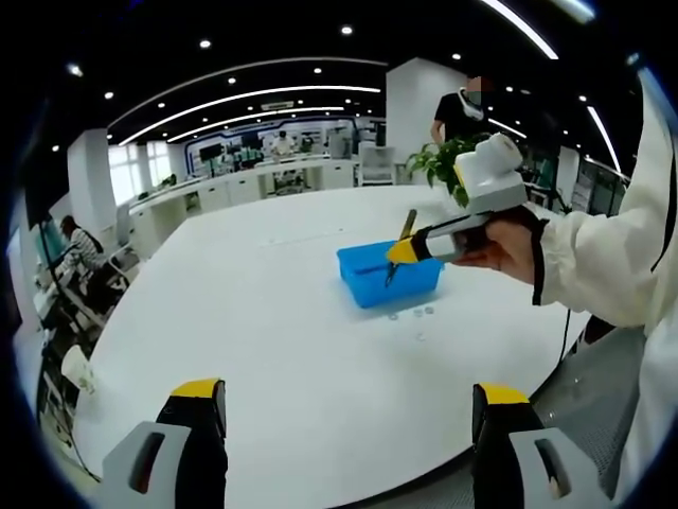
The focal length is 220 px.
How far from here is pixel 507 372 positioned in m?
0.233

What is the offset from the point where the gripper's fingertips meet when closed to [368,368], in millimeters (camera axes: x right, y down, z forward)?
(18, 58, 150)

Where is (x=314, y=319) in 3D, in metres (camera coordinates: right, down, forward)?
(-0.058, 0.068, 0.340)

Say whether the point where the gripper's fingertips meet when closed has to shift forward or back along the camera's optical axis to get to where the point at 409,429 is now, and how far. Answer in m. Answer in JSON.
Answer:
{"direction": "forward", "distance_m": 0.077}

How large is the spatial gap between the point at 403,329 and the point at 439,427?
15.7cm

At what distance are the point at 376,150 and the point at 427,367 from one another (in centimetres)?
301.5

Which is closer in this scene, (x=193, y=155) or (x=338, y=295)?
(x=338, y=295)

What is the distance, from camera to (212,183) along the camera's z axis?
6.902 feet

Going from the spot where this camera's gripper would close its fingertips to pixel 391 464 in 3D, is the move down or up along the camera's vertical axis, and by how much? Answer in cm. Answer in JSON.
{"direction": "down", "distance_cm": 12.8}

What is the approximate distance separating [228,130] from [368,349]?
6358 mm

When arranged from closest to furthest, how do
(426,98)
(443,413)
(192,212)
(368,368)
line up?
1. (443,413)
2. (368,368)
3. (426,98)
4. (192,212)

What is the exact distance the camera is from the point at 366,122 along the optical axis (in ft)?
15.460

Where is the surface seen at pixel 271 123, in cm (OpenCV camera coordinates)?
(-199.5, -381.1, 440.7)

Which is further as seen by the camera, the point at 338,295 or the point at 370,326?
the point at 338,295

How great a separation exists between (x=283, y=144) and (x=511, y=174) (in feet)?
18.202

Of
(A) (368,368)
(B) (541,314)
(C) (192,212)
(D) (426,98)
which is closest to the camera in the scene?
(A) (368,368)

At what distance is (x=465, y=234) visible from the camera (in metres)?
0.206

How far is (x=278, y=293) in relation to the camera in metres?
0.395

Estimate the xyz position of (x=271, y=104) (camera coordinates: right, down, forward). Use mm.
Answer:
(-1971, -4236, 4083)

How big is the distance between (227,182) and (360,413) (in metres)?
2.729

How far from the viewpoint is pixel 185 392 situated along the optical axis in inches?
2.58

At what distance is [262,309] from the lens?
359mm

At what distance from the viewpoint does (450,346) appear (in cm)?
28.6

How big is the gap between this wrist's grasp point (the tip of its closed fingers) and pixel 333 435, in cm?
13.4

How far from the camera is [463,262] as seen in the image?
0.802 ft

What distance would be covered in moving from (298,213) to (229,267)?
387 mm
